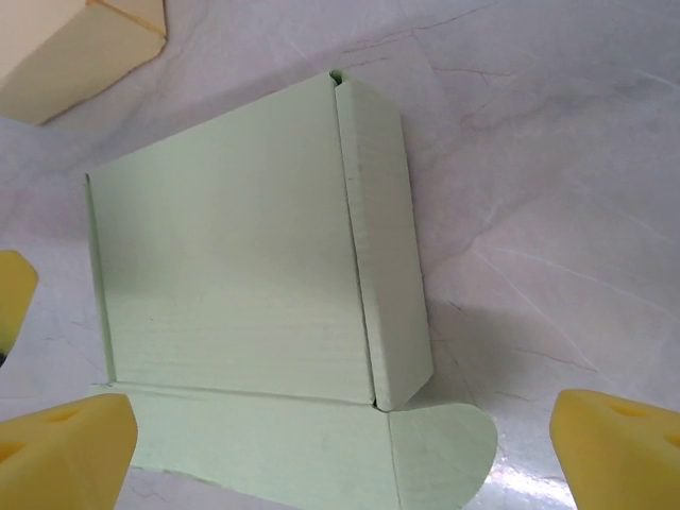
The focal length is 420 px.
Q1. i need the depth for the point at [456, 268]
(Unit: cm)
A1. 15.2 centimeters.

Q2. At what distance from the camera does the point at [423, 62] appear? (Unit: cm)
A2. Looks like 15.4 centimeters.

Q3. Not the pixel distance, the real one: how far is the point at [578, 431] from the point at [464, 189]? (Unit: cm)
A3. Approximately 8.8 centimeters.

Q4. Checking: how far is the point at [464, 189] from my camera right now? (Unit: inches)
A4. Approximately 5.9 inches.

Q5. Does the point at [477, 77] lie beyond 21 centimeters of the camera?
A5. Nope.

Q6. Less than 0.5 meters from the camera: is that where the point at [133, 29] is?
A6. Yep.

